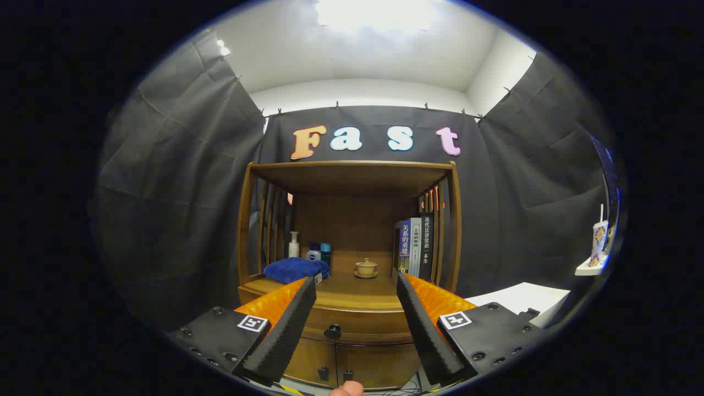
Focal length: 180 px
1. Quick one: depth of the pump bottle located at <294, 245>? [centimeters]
71.6cm
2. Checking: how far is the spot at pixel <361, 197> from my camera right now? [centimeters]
79.7cm
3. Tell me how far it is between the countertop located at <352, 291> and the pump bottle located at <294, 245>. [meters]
0.354m
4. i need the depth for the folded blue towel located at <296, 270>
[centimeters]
51.8cm
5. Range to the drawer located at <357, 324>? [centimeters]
34.4cm
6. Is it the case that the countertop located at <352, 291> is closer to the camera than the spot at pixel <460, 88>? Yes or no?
yes
